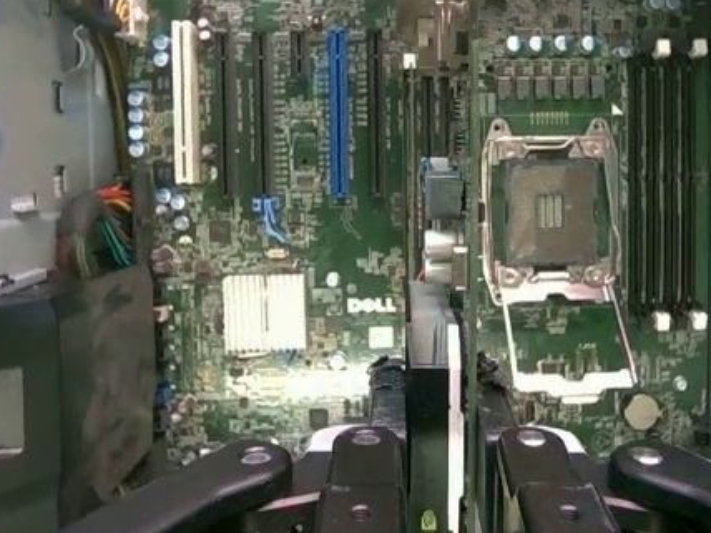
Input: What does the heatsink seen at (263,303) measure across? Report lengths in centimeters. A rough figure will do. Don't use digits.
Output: Four centimetres.
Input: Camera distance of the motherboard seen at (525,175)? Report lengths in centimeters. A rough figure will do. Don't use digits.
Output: Thirty-six centimetres.
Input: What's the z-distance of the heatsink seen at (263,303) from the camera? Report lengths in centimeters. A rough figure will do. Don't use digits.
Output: Thirty-five centimetres.
